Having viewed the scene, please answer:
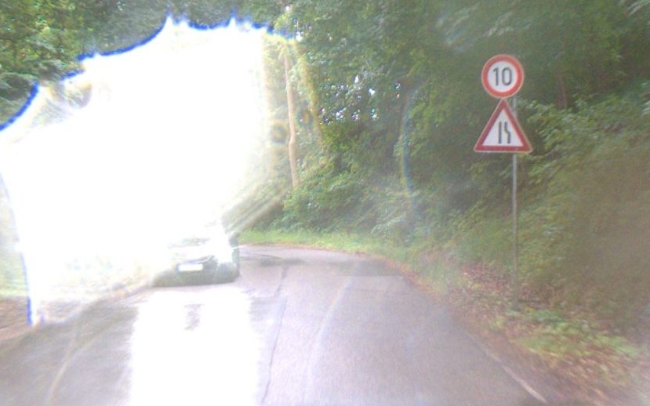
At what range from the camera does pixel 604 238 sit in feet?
66.4

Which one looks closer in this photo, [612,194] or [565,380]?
[565,380]

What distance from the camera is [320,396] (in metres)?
10.5

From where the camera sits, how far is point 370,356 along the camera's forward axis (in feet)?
43.2

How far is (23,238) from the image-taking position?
112ft

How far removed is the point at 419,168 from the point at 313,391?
131ft

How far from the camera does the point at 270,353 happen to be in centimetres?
1323

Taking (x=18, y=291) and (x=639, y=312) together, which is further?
(x=18, y=291)

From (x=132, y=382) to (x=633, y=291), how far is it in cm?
920

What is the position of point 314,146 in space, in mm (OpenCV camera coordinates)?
(-604, -3018, 71074)

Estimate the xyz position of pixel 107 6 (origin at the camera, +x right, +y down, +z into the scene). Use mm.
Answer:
(-6927, -5972, 40681)

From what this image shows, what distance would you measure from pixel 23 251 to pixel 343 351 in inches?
835

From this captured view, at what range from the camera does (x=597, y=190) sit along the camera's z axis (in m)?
21.6

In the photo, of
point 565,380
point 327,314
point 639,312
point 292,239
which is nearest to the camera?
point 565,380

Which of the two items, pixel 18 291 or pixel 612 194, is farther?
pixel 18 291

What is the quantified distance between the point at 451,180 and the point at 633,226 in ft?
84.7

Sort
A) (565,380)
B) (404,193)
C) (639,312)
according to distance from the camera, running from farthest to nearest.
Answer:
(404,193) > (639,312) > (565,380)

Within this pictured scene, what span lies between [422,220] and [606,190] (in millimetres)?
30747

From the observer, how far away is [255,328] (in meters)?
15.9

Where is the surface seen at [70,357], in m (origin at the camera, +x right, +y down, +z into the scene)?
(-2.63, 1.53, 13.22)

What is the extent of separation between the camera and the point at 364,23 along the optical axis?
4080 cm

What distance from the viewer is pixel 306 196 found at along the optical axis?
219 feet

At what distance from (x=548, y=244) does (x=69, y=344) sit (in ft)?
42.8
